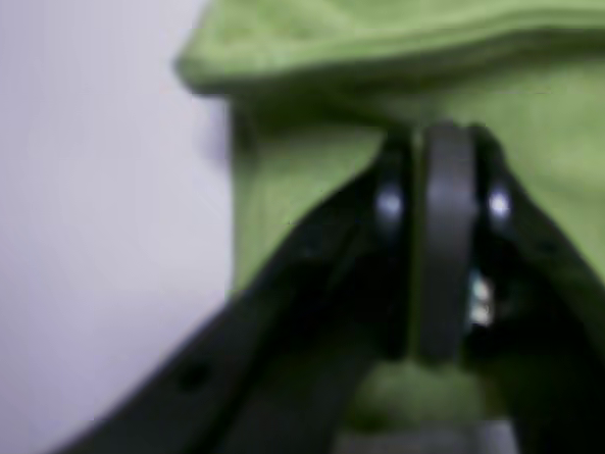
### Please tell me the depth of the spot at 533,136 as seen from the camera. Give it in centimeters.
That's 12 cm.

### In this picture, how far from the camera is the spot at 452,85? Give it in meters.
That's 0.12 m.

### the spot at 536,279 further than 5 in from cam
no

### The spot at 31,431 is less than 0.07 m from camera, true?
no

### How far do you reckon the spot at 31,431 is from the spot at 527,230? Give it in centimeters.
Around 15 cm, point to point.

